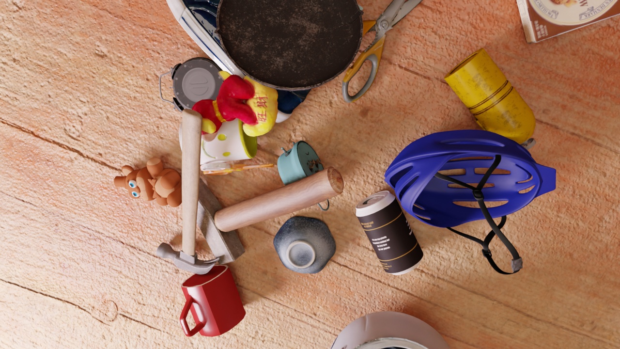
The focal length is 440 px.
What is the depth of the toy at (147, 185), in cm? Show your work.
Endpoints: (113, 179), (181, 198)
Actual span ≈ 12.4 cm
Span in pixels = √((181 - 113)² + (198 - 179)²) = 71 px
Depth = focal length × actual span / span in pixels = 440 × 12.4 / 71 = 76.8 cm
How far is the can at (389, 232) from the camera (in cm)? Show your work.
Endpoints: (370, 195), (408, 272)
Actual span ≈ 14.2 cm
Span in pixels = √((408 - 370)² + (272 - 195)²) = 86 px
Depth = focal length × actual span / span in pixels = 440 × 14.2 / 86 = 72.7 cm
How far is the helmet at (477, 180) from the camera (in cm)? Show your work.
Endpoints: (384, 174), (522, 265)
Actual span ≈ 23.7 cm
Span in pixels = √((522 - 384)² + (265 - 174)²) = 165 px
Depth = focal length × actual span / span in pixels = 440 × 23.7 / 165 = 63.2 cm
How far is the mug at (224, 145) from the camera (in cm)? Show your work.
Endpoints: (200, 143), (257, 143)
Actual span ≈ 9.4 cm
Span in pixels = 257 - 200 = 57 px
Depth = focal length × actual span / span in pixels = 440 × 9.4 / 57 = 72.6 cm
